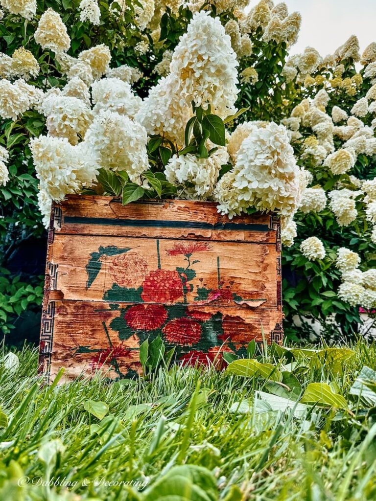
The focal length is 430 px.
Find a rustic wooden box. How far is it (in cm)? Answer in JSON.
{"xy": [154, 284], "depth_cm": 74.8}
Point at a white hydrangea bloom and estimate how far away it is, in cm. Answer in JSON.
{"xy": [206, 65], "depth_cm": 69.9}
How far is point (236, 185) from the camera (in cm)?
73.8
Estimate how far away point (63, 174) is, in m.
0.703
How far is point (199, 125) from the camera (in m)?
0.768
